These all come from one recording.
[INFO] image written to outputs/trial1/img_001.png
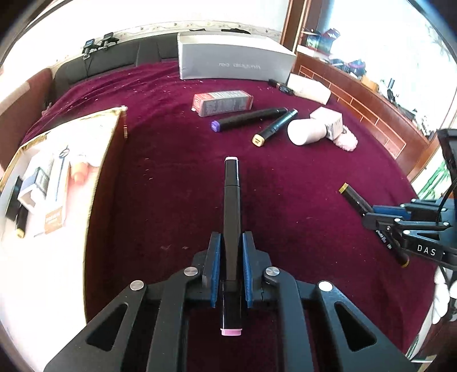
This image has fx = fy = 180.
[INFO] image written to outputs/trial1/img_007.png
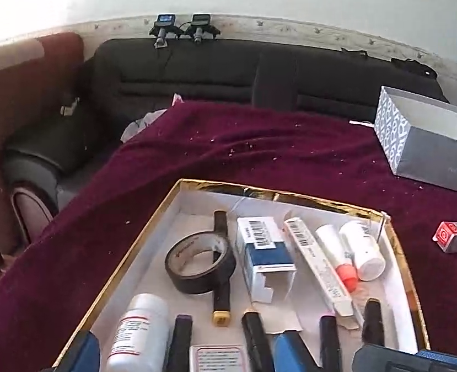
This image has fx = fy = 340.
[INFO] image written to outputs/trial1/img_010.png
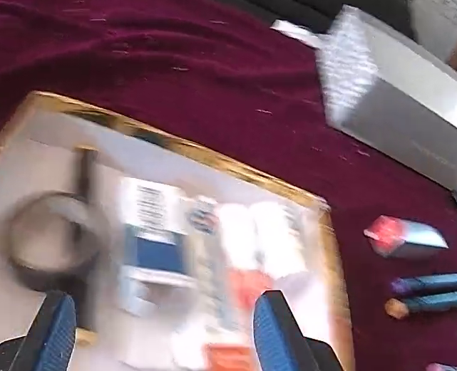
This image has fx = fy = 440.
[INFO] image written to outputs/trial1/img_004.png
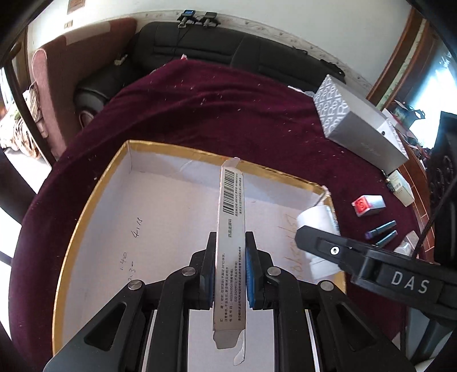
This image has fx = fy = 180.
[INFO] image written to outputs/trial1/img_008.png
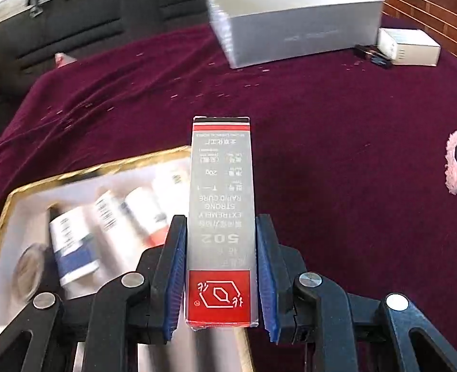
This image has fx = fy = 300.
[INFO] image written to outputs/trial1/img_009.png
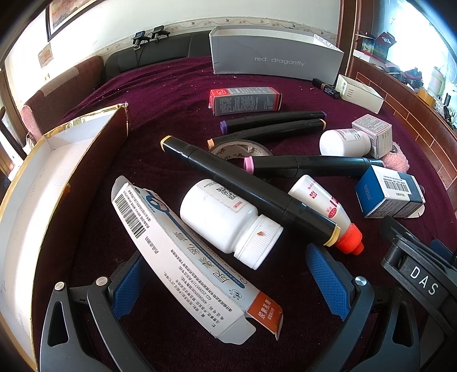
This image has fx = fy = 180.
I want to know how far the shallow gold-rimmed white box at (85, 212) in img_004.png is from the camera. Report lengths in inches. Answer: 3.9 inches
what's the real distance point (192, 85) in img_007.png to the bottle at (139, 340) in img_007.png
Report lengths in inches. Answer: 56.7 inches
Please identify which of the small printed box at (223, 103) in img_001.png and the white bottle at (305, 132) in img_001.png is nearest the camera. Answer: The white bottle
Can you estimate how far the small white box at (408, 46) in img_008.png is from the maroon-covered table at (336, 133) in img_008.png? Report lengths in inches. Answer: 10.0 inches
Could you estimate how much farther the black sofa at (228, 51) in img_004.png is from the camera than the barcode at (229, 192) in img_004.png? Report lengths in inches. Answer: 32.5 inches
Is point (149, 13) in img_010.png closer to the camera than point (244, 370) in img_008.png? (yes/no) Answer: No
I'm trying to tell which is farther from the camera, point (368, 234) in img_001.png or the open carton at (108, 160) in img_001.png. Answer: Point (368, 234) in img_001.png
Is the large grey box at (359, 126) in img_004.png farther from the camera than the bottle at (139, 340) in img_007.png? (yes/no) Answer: Yes
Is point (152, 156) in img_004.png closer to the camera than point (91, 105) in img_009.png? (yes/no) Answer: Yes
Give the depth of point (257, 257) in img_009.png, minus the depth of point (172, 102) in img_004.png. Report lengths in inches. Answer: -6.7 inches
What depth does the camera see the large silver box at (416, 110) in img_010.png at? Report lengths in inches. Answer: 19.7 inches
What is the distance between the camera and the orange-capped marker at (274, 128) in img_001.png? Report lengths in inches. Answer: 8.8 inches
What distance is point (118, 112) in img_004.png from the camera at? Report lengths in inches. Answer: 8.3 inches
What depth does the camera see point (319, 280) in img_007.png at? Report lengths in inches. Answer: 10.0 inches
